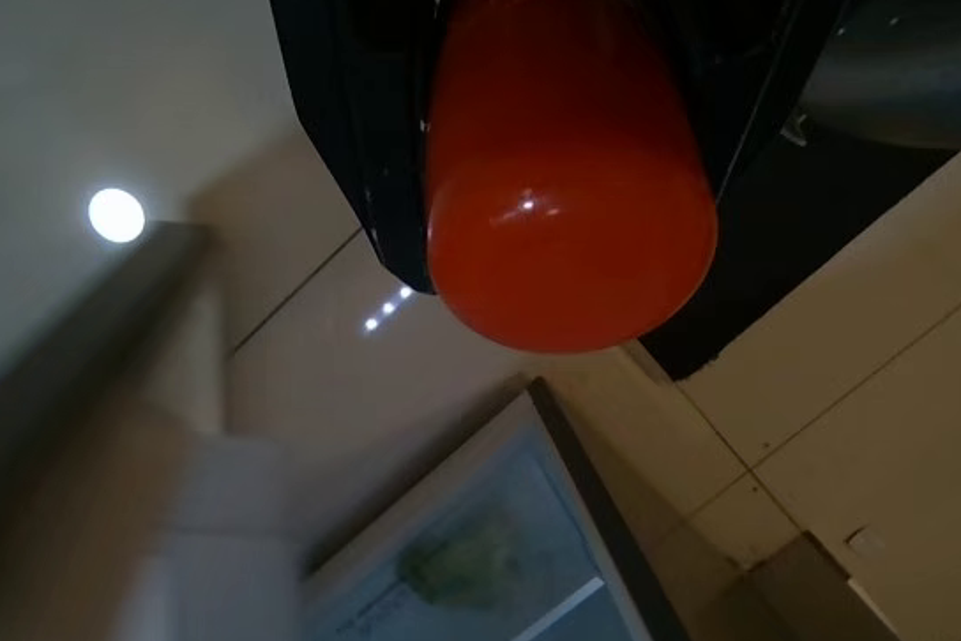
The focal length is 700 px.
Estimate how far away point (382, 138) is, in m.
0.070
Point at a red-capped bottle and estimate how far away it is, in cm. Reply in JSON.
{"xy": [567, 186], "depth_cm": 5.7}
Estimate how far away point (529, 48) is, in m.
0.062
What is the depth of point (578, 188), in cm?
5.7
